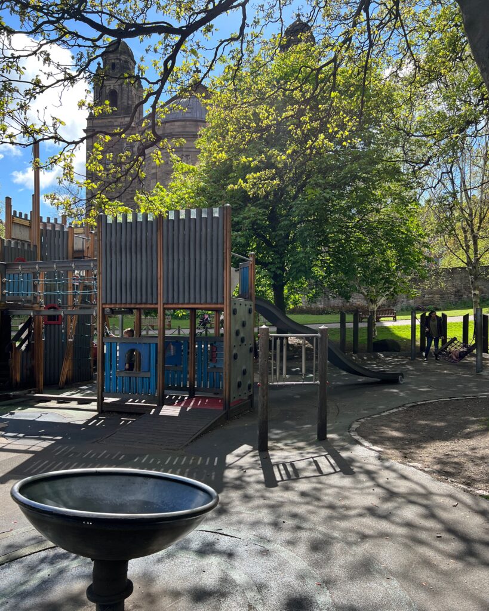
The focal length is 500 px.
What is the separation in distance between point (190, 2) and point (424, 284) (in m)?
33.0

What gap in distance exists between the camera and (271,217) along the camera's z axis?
21.8 metres

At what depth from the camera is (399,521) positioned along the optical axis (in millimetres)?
5336

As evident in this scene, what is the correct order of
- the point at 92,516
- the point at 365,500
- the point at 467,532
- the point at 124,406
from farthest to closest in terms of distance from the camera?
the point at 124,406 > the point at 365,500 > the point at 467,532 > the point at 92,516

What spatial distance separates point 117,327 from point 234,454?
2906cm

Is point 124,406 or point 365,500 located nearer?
point 365,500

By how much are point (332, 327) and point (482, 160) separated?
1213cm

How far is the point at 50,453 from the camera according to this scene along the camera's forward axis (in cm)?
845

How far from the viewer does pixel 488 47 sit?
6203 millimetres

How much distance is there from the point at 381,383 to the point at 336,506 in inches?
374

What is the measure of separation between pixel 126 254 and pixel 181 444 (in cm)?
513

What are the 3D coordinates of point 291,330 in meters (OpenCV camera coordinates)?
(1.41, 0.75, 15.25)

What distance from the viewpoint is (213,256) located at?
1128 cm

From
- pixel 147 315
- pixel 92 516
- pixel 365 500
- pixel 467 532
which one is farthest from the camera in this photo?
pixel 147 315

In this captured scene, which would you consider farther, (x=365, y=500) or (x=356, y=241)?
(x=356, y=241)

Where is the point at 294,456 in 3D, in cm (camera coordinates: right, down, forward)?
(78, 237, 789)

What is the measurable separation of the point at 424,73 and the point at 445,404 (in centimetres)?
905

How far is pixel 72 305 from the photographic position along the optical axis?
13.8 metres

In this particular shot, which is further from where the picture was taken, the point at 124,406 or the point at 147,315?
the point at 147,315

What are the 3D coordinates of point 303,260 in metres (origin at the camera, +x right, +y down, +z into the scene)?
(2.19, -1.69, 18.86)

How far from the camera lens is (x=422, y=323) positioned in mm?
21281

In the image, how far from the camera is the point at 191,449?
857cm

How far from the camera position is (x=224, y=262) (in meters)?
11.2
